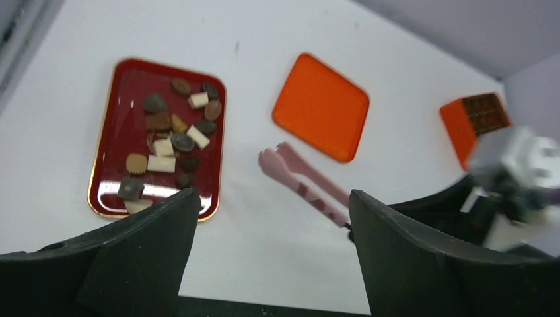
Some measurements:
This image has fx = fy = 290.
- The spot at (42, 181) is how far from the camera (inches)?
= 14.2
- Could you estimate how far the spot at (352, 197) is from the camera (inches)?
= 5.6
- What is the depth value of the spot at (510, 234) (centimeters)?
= 18.1
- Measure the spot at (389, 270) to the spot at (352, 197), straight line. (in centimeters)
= 5.4
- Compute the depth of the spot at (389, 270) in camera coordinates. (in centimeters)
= 9.1
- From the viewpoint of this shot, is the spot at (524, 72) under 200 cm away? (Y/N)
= Y
